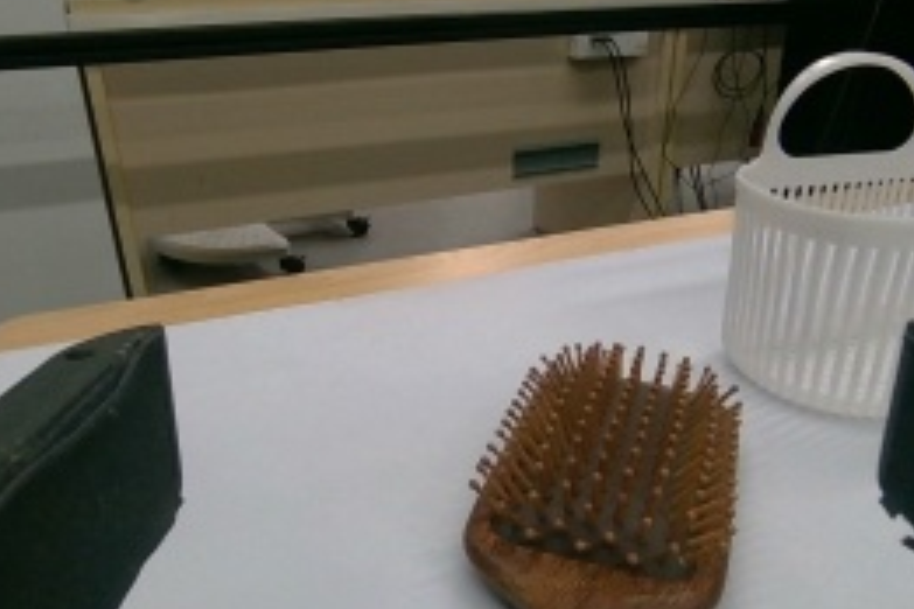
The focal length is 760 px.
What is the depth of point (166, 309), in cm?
48.0
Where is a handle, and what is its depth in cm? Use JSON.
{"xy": [856, 57], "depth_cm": 35.2}
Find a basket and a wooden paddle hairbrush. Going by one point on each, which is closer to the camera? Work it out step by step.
Basket: at (894, 236), depth ≈ 28.7 cm
Wooden paddle hairbrush: at (600, 516), depth ≈ 23.8 cm
Compare the depths: 23.8 < 28.7
Closer: wooden paddle hairbrush
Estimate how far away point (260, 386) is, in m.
0.359
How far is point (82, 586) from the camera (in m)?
0.071
